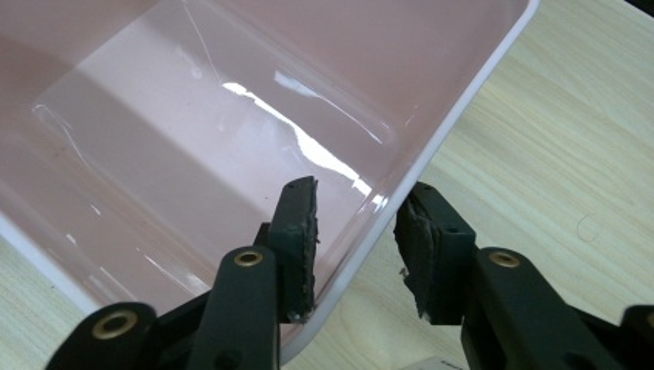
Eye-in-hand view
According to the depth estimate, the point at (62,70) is 219 millimetres from the camera.
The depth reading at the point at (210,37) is 238 millimetres.
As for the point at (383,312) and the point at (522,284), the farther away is the point at (383,312).
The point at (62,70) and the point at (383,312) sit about 257 millimetres from each other.
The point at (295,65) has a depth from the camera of 235 millimetres.
